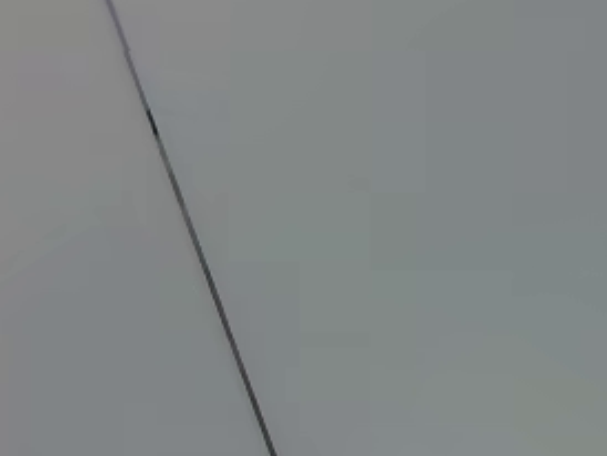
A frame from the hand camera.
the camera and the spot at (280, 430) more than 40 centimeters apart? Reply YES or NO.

YES

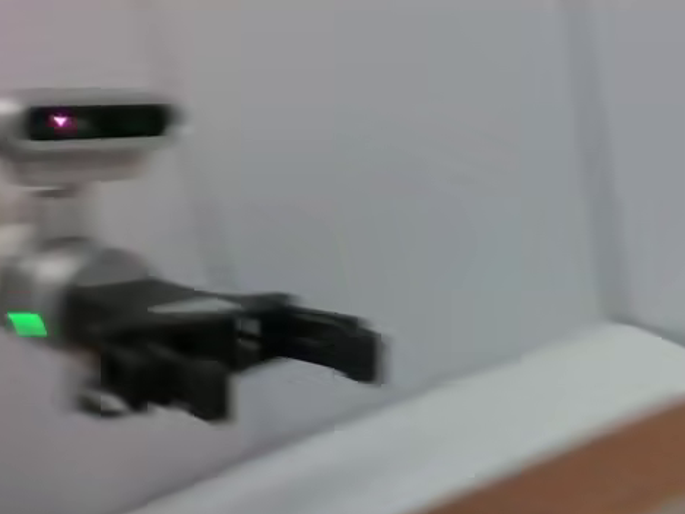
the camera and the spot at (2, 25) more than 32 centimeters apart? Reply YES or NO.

YES

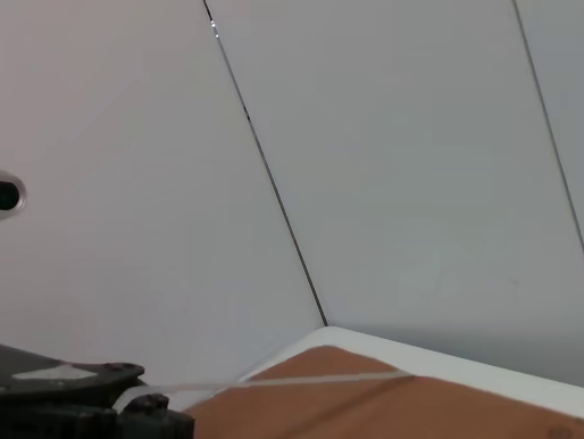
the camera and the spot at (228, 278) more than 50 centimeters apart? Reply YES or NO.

YES

